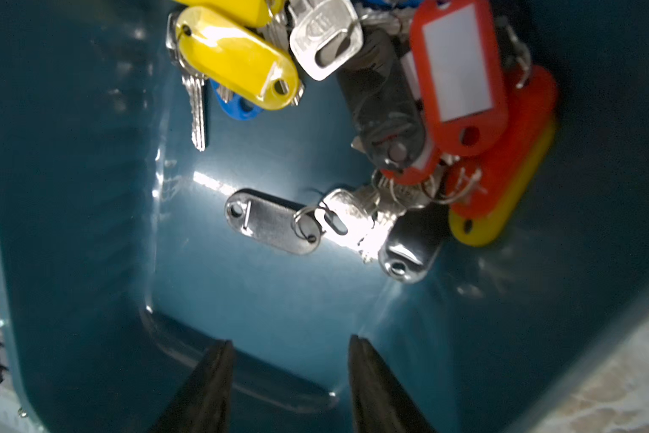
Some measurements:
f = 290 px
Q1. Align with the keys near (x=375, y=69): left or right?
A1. right

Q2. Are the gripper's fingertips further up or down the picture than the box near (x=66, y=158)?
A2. down

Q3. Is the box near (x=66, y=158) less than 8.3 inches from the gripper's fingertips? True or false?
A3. true

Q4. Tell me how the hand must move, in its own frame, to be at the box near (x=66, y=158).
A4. left by 3.2 inches / up by 2.0 inches / forward by 1.3 inches

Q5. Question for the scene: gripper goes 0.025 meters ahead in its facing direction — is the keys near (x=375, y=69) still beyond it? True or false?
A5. true

